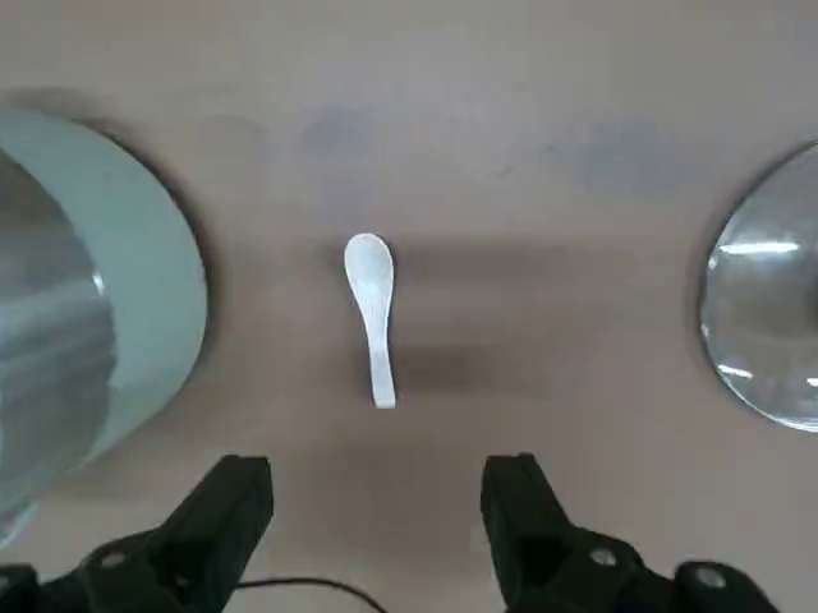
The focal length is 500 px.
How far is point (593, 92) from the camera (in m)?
0.35
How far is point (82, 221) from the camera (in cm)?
25.7
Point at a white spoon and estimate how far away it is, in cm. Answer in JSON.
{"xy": [372, 314], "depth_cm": 38.9}
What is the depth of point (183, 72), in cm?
35.3
